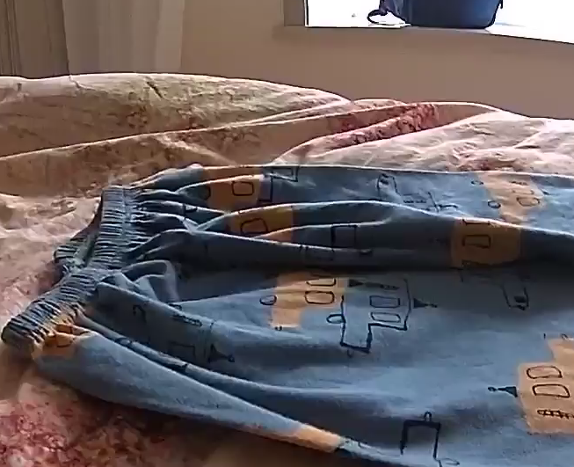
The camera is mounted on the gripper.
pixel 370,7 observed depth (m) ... 1.990
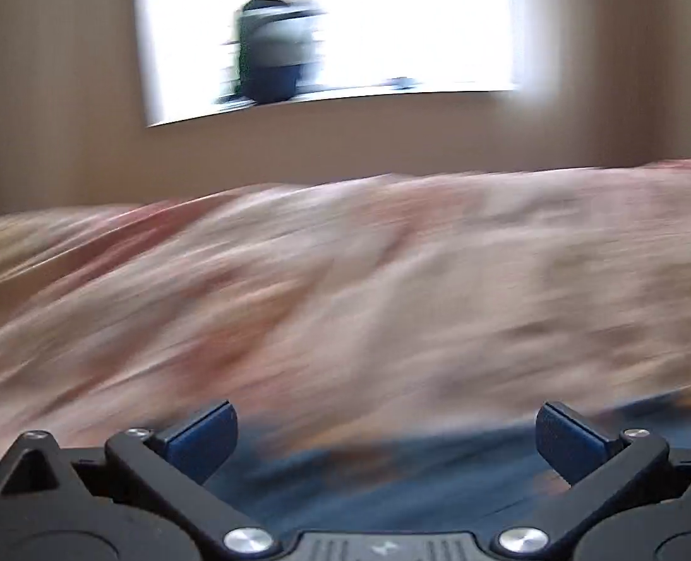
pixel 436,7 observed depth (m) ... 1.989
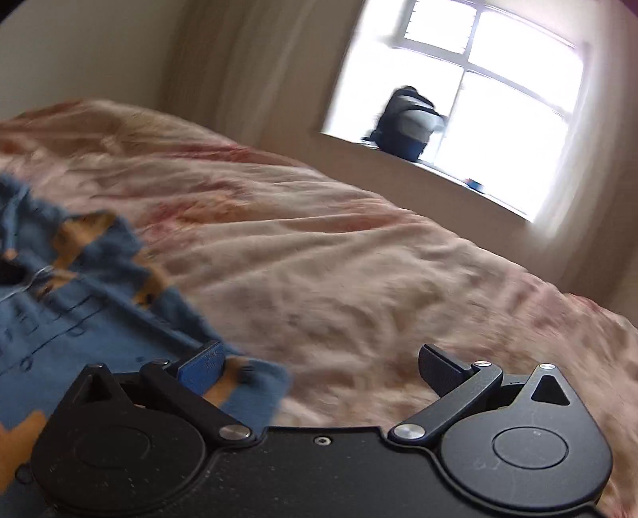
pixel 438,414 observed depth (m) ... 0.063
